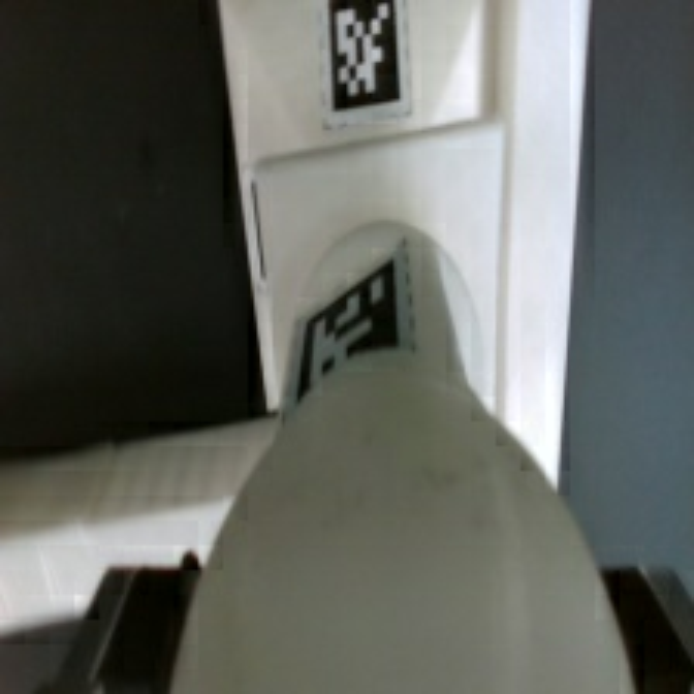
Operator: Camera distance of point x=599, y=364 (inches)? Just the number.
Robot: 7.9
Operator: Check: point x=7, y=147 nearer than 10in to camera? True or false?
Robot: true
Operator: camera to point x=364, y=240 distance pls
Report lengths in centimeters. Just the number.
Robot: 11.7
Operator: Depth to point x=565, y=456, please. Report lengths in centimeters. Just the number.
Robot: 21.0
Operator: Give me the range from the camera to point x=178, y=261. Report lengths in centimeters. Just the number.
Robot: 18.2
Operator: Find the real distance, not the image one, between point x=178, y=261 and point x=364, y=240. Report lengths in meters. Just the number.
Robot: 0.094
